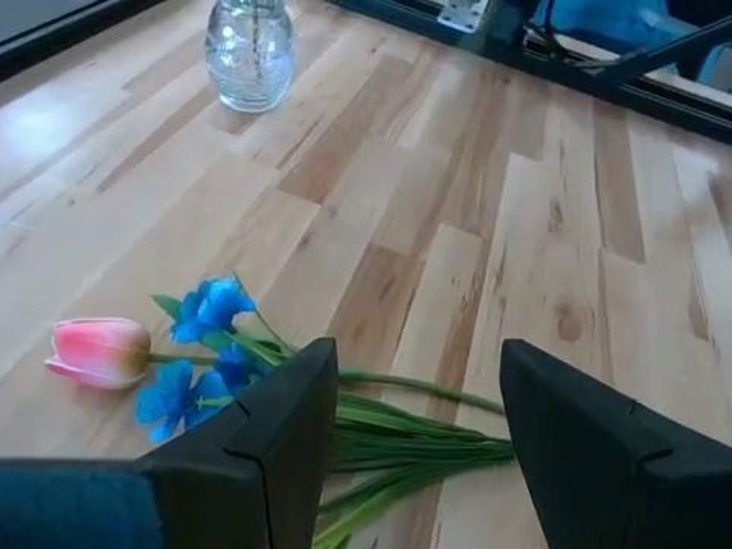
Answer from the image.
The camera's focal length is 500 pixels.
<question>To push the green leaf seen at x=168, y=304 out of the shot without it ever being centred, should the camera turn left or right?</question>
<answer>right</answer>
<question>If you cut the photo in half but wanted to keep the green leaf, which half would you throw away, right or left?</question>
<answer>right</answer>
